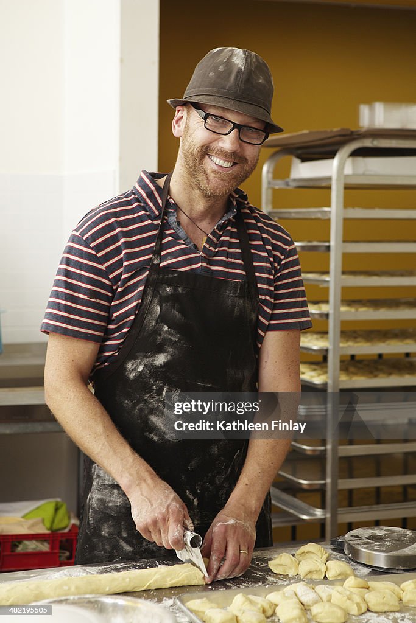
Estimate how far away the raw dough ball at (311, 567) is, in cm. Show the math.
Edge pixels: (298, 568), (326, 568)
Physical size ~ 5.7 cm
Size in pixels = 326 - 298 = 28 px
Focal length ~ 770 px
Depth = focal length * physical size / size in pixels = 770 * 5.7 / 28 = 156.8 cm
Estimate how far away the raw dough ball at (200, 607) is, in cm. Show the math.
Edge pixels: (185, 604), (218, 607)
Physical size ~ 5.8 cm
Size in pixels = sqrt((218 - 185)**2 + (607 - 604)**2) = 33 px
Depth = focal length * physical size / size in pixels = 770 * 5.8 / 33 = 135.3 cm
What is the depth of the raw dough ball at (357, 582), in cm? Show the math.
Edge pixels: (343, 584), (368, 585)
Physical size ~ 5.0 cm
Size in pixels = sqrt((368 - 343)**2 + (585 - 584)**2) = 25 px
Depth = focal length * physical size / size in pixels = 770 * 5.0 / 25 = 154.0 cm
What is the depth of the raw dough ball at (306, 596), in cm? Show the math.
Edge pixels: (294, 584), (310, 608)
Physical size ~ 5.4 cm
Size in pixels = sqrt((310 - 294)**2 + (608 - 584)**2) = 29 px
Depth = focal length * physical size / size in pixels = 770 * 5.4 / 29 = 143.4 cm
